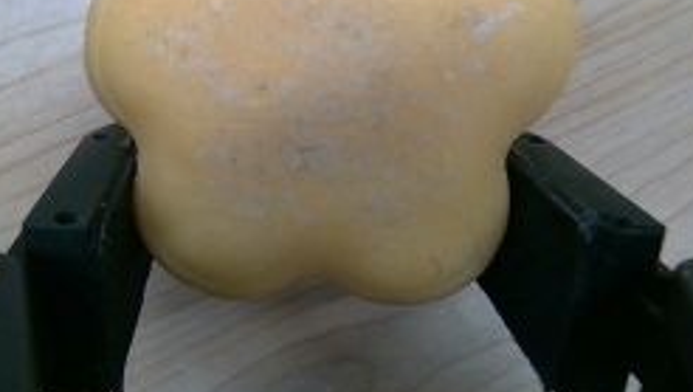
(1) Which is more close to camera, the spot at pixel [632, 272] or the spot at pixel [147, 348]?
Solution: The spot at pixel [632, 272].
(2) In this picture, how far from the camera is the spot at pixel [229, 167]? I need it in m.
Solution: 0.07 m.
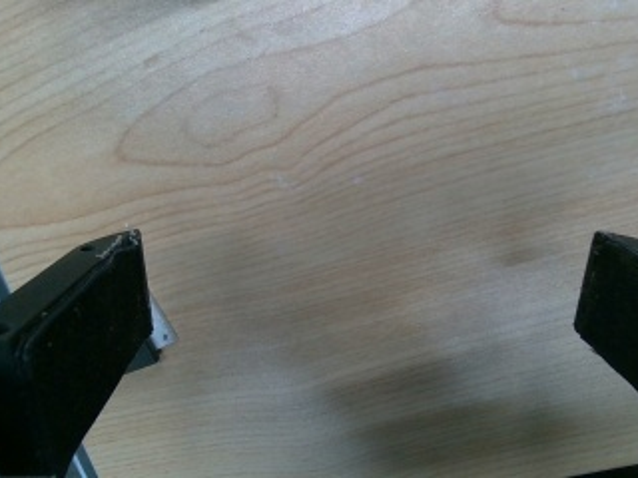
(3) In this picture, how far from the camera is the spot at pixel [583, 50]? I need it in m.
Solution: 0.10 m.
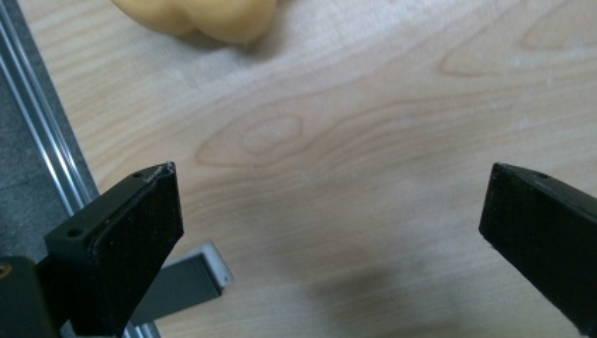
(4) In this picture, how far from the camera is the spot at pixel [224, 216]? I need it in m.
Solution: 0.13 m.
